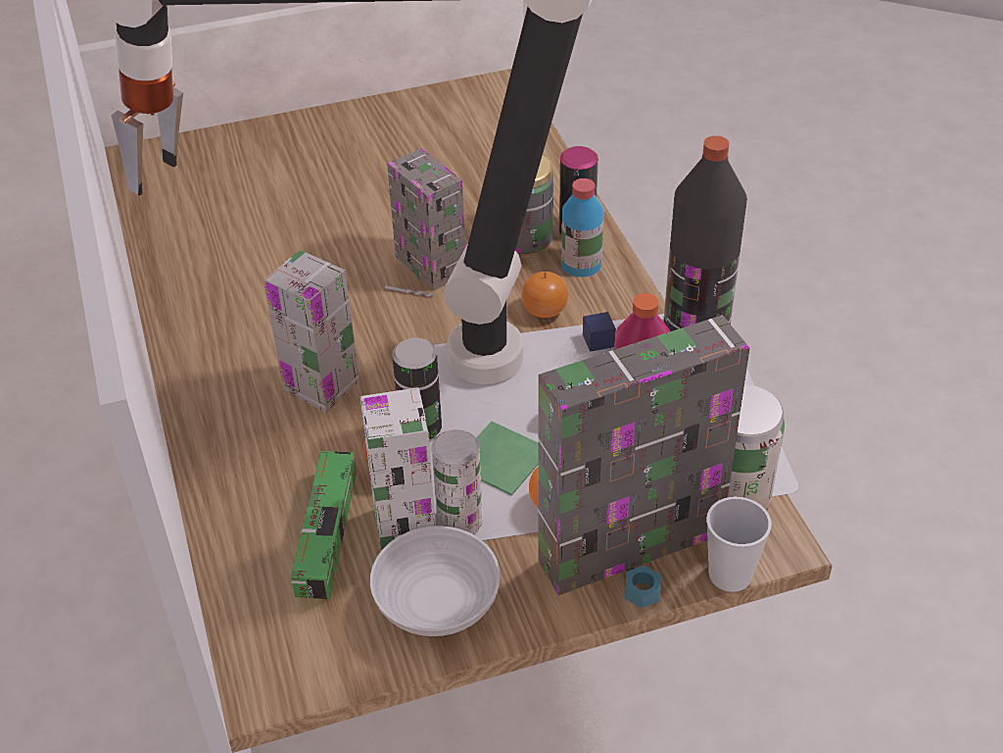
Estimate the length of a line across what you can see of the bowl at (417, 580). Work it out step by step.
True span ≈ 14.2 cm
Edge pixels: (370, 580), (499, 580)
Span in pixels = 499 - 370 = 129 px
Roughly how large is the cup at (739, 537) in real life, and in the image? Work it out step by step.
True span ≈ 10.5 cm
Edge pixels: (739, 497), (739, 590)
Span in pixels = 590 - 497 = 93 px
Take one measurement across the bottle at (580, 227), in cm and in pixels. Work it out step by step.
True span ≈ 5.5 cm
Edge pixels: (563, 227), (603, 228)
Span in pixels = √((603 - 563)² + (228 - 227)²) = 40 px
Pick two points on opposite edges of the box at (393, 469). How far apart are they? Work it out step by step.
True span ≈ 6.5 cm
Edge pixels: (370, 472), (430, 465)
Span in pixels = √((430 - 370)² + (472 - 465)²) = 60 px
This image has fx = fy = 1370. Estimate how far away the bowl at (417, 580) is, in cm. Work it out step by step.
Depth = focal length · true span / span in pixels = 1370 · 14.2 / 129 = 150.8 cm
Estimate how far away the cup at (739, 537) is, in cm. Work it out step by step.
Depth = focal length · true span / span in pixels = 1370 · 10.5 / 93 = 154.7 cm
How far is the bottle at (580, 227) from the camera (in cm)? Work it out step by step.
Depth = focal length · true span / span in pixels = 1370 · 5.5 / 40 = 188.4 cm
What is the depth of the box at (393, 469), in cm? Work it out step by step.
Depth = focal length · true span / span in pixels = 1370 · 6.5 / 60 = 148.4 cm
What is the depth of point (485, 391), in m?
1.76
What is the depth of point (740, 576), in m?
1.51
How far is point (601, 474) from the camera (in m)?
1.42
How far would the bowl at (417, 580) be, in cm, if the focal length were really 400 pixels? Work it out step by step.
Depth = focal length · true span / span in pixels = 400 · 14.2 / 129 = 44.0 cm
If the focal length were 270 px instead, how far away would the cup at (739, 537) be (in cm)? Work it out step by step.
Depth = focal length · true span / span in pixels = 270 · 10.5 / 93 = 30.5 cm
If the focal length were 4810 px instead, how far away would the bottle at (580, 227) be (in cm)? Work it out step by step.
Depth = focal length · true span / span in pixels = 4810 · 5.5 / 40 = 661.4 cm
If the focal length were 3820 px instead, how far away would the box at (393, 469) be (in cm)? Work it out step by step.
Depth = focal length · true span / span in pixels = 3820 · 6.5 / 60 = 413.8 cm
